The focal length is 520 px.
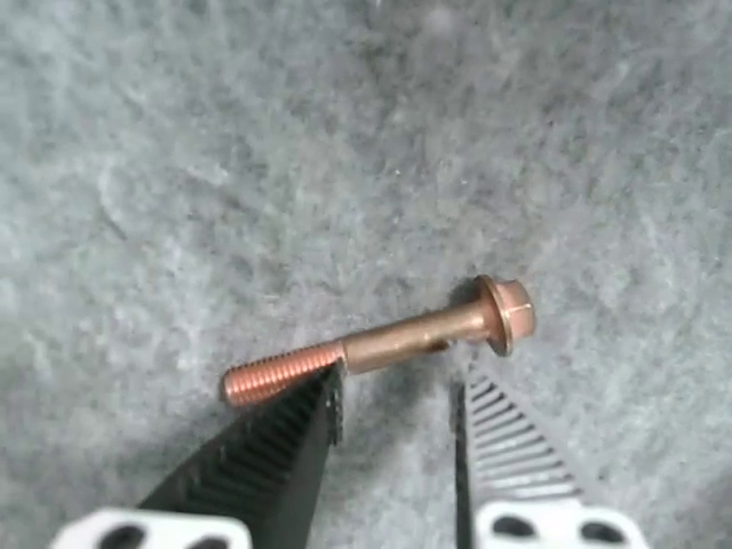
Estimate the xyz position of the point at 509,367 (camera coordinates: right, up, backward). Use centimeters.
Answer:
(3.9, -2.6, -14.1)

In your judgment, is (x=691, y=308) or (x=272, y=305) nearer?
(x=272, y=305)

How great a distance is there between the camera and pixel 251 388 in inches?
4.54

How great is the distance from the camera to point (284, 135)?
0.325 ft

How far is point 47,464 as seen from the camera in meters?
0.111

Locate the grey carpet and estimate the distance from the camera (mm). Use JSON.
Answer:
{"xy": [173, 137], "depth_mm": 93}

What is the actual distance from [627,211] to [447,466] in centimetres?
8.5

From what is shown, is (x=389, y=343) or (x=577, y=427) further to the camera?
(x=577, y=427)

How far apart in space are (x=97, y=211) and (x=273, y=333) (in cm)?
4.3

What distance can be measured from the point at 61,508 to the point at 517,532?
101mm

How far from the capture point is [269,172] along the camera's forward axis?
101 millimetres

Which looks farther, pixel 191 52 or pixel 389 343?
pixel 389 343

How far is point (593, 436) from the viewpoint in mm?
163

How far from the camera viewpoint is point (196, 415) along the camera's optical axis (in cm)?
11.8

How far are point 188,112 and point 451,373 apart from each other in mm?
89

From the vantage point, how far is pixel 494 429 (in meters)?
0.098

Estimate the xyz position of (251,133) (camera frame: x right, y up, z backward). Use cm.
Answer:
(-2.2, 2.6, -9.7)

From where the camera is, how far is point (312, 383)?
113 mm
